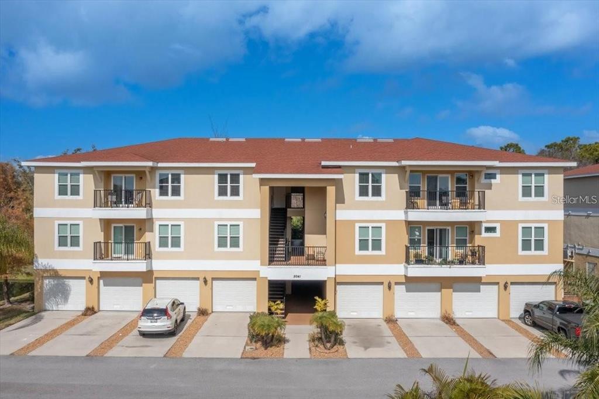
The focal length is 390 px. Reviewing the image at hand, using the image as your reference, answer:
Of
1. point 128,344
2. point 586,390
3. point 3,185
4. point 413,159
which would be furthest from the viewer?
point 3,185

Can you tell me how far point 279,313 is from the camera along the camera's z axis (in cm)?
1873

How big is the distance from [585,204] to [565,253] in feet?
10.6

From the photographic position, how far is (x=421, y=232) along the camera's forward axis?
773 inches

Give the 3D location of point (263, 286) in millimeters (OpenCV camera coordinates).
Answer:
(-1722, 4144, 18609)

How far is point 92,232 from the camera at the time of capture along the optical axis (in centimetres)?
1969

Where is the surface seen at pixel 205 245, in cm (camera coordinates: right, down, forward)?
(-480, 235, 1973)

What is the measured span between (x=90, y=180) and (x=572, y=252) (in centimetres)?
2748

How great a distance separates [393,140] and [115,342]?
18.3m

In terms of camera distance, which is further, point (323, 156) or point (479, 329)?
point (323, 156)

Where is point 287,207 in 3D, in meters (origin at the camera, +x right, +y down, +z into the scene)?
(-0.68, 0.43, 22.12)

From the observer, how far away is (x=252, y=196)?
1972 cm

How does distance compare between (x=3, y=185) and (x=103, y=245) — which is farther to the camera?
(x=3, y=185)

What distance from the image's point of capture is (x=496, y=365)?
13.9 metres

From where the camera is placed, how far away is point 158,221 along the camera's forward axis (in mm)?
19750

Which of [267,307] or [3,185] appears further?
[3,185]

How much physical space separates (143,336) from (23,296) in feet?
37.9

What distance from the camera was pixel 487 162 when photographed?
18312 mm

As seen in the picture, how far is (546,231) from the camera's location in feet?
63.8

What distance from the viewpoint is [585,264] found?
2225 centimetres

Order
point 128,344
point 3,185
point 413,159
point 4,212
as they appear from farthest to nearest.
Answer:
point 3,185 → point 4,212 → point 413,159 → point 128,344

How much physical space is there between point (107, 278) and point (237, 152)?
930 centimetres

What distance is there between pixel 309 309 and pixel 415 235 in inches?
260
